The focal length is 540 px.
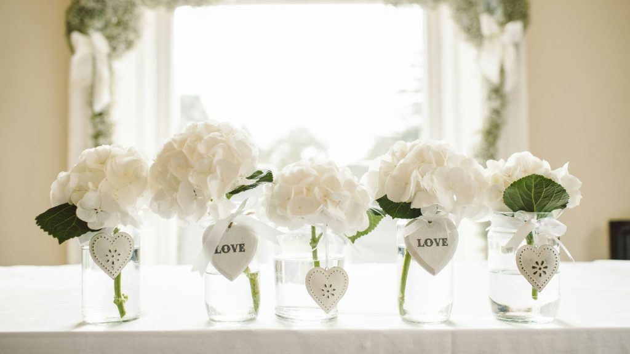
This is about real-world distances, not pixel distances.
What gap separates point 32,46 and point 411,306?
329cm

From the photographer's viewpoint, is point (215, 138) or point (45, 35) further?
point (45, 35)

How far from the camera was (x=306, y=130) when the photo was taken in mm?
3611

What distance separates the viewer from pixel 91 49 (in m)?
3.27

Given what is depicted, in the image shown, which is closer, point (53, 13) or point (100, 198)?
point (100, 198)

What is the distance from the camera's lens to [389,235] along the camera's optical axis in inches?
133

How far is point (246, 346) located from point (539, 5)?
3.31m

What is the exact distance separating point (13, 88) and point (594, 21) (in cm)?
368

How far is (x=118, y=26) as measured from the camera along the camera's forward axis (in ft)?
10.9

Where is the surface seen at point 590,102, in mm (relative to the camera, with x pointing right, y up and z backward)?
(1749, 470, -3420)

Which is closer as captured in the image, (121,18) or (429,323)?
(429,323)

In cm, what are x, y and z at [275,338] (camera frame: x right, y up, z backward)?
(-6, -26, -86)

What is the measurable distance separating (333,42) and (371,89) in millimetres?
414

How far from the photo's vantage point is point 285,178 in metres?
0.87

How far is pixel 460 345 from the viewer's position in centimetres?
86

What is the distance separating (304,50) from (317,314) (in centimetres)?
297

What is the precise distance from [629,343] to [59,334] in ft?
3.02

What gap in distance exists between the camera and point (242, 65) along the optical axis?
365cm

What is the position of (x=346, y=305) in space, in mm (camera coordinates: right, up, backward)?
(62, -252, -1061)

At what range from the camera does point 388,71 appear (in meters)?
3.63

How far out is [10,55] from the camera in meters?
3.35
